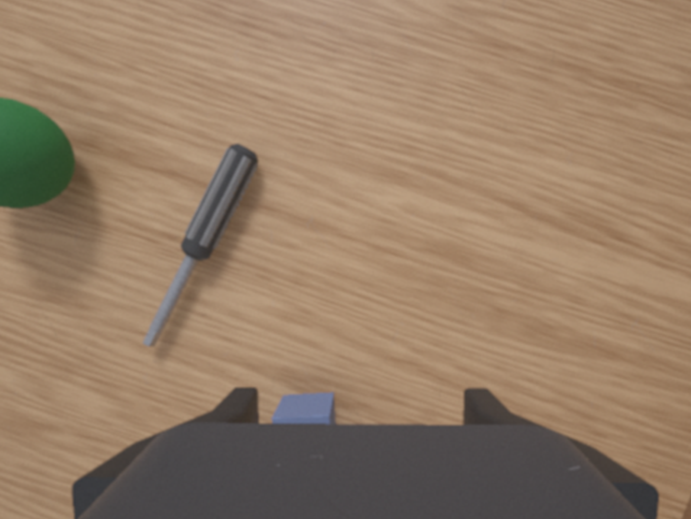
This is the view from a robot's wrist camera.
Question: how far away is the ball at (22, 155) from the camera in this shot
Answer in m. Leave out the unit.
Answer: 0.190

Question: So how far away from us is the screwdriver at (207, 226) in this picture, in m? Leave out the unit.
Answer: 0.217

Question: How far from the screwdriver at (207, 226) is the ball at (22, 155), in m? Leave out the unit.
Answer: 0.090

Question: Checking: how far is the surface at (316, 84) from my camera right now, in m? Leave out the unit.
Answer: 0.227

Question: Distance of the surface at (422, 179) from the lens, in m? Leave out the unit.
Answer: 0.227

Question: Compute the depth of the surface at (100, 64) in camera coordinates. Answer in m. Leave out the unit.
Answer: 0.232

